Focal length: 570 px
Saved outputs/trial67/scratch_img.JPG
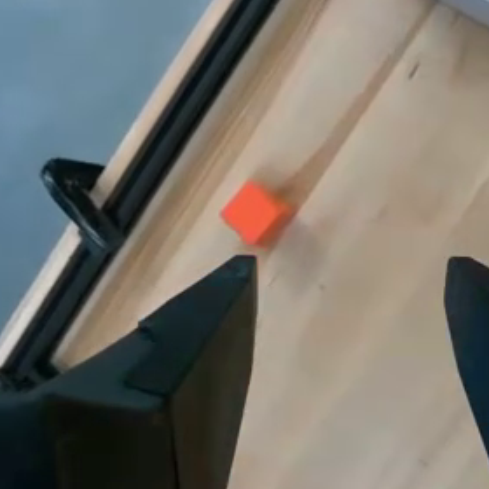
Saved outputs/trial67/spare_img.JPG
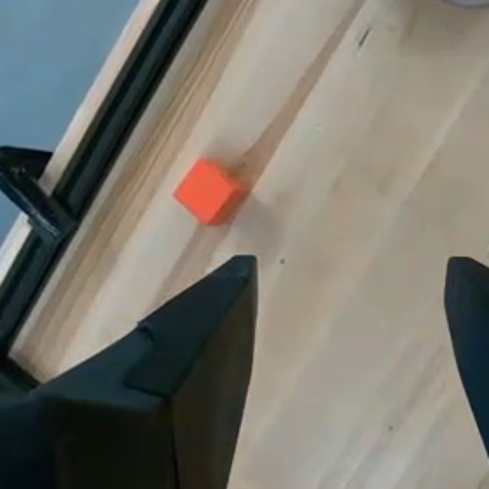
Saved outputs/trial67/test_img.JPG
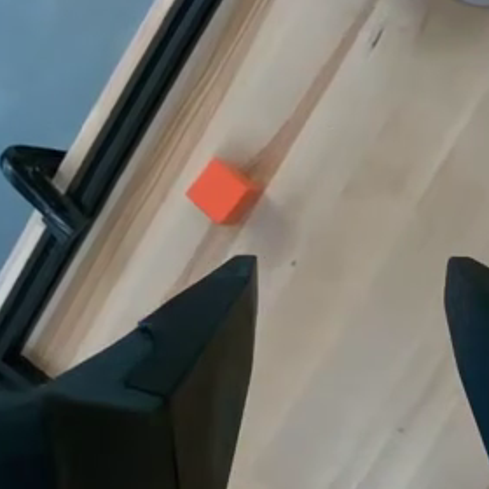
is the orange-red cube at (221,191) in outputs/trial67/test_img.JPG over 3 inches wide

no

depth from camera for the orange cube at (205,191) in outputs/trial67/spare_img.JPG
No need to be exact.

14 inches

